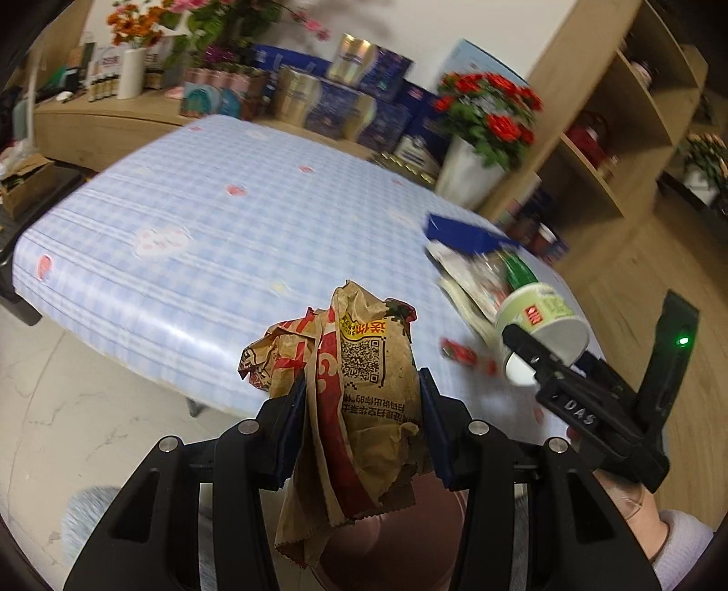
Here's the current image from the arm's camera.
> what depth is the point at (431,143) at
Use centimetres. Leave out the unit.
80.0
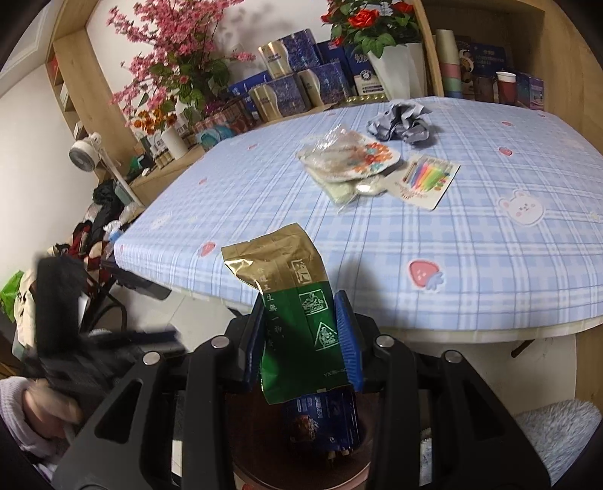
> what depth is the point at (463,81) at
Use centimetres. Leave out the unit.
49.3
